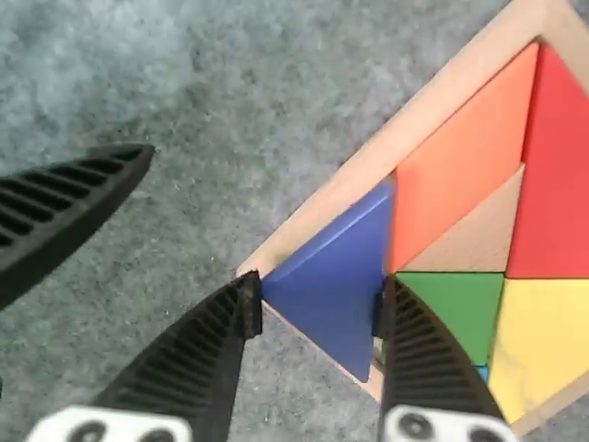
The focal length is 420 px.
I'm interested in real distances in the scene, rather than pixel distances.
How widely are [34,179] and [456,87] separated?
10.7cm

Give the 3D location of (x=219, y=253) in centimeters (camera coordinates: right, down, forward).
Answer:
(-2.4, 1.3, 14.4)

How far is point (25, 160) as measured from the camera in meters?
0.136

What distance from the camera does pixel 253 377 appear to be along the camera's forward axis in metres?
0.159

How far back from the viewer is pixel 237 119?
130 millimetres

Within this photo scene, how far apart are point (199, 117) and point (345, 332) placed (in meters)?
0.080

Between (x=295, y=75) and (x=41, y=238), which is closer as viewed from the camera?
(x=41, y=238)

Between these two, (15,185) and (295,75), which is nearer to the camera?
(15,185)

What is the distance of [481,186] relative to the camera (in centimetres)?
12.6

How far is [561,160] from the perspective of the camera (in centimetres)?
12.3

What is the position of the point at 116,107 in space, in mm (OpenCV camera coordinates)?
(-54, -34, 130)

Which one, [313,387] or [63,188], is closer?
[63,188]

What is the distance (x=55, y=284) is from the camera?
5.85 inches

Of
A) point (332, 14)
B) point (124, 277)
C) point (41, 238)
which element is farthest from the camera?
point (124, 277)

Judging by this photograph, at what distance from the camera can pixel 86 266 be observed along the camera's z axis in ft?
0.480

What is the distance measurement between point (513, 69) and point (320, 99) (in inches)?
2.13

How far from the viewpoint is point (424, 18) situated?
0.121 m

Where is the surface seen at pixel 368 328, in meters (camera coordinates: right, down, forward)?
(0.024, 0.034, 0.128)

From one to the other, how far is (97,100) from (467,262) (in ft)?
0.415

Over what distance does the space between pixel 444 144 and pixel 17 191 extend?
0.107 m

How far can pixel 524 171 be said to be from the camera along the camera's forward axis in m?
0.124

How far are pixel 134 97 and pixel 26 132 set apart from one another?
1.47 inches

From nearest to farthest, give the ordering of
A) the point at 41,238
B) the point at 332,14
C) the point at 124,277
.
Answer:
the point at 41,238, the point at 332,14, the point at 124,277
